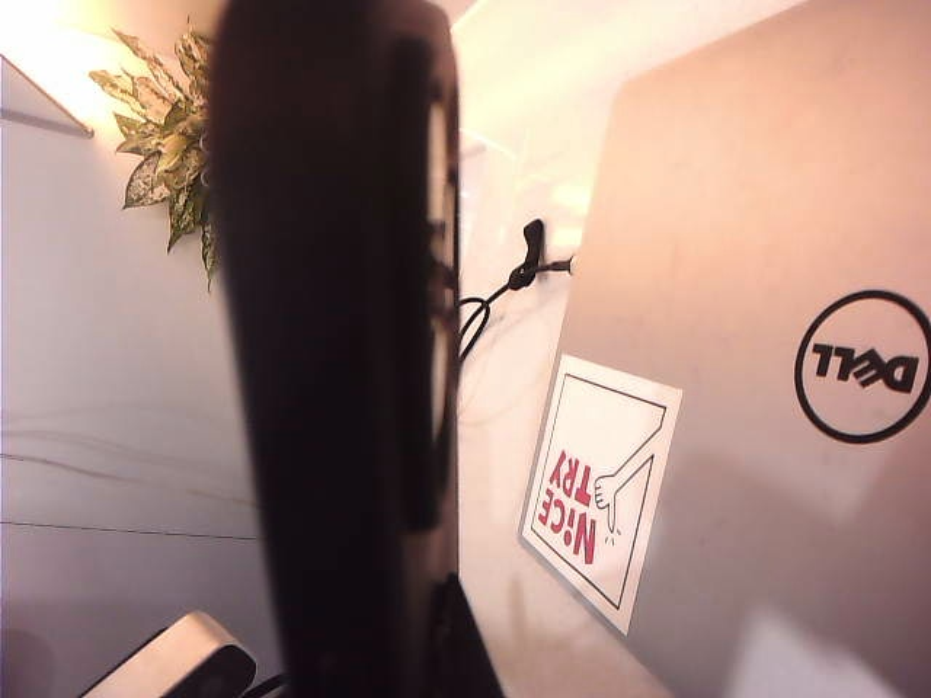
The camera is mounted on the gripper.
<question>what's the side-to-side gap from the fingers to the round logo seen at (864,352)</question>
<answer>right 107 millimeters</answer>
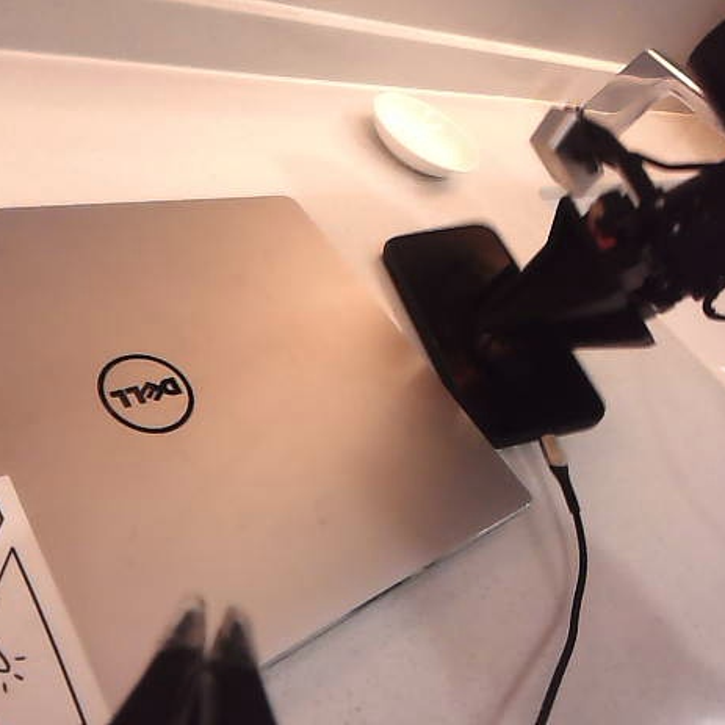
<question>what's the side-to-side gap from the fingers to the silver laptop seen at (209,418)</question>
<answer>left 22 millimeters</answer>
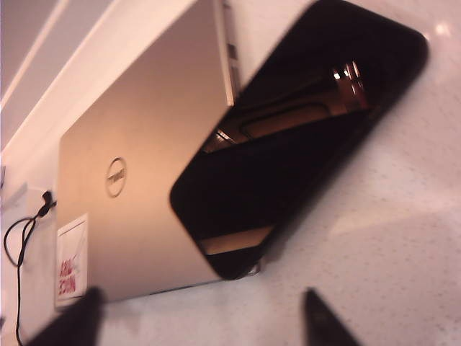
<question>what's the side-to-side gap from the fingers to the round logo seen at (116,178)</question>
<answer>left 111 millimeters</answer>
